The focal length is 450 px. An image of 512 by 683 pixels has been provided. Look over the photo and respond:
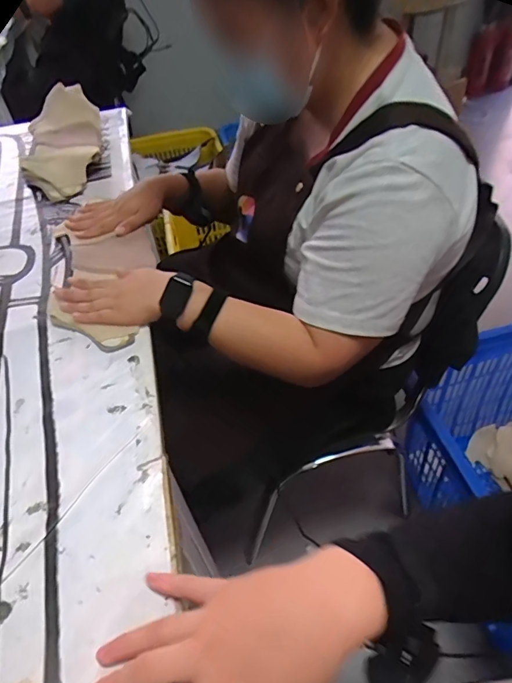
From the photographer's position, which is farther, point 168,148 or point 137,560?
point 168,148

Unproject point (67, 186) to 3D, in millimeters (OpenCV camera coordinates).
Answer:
(-330, -271, 784)

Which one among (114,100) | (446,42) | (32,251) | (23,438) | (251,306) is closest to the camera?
(23,438)

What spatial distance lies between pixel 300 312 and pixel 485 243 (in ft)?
0.868

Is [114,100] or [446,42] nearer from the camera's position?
[446,42]

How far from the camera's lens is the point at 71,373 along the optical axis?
528mm

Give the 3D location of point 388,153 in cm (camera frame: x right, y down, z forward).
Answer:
(13.7, -19.6, 46.6)

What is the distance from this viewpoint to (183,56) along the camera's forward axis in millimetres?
1500

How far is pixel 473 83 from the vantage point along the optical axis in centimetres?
116.1

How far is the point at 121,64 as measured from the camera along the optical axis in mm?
1532

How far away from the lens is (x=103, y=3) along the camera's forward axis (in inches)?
54.67

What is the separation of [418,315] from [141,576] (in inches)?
19.85

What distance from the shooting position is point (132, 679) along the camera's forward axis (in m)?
0.314

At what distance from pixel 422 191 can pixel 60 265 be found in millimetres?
501

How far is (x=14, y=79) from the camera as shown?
1553mm

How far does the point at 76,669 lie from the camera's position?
33.5 centimetres

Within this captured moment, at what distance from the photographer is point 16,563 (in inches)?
15.16

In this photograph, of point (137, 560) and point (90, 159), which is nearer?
point (137, 560)

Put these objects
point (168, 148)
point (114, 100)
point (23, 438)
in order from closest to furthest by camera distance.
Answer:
point (23, 438)
point (168, 148)
point (114, 100)

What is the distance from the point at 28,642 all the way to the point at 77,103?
0.910 meters

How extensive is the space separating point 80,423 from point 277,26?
467 mm

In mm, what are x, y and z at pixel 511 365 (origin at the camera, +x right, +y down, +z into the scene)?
(600, 55, 1056)

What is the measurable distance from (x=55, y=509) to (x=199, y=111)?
1625 mm
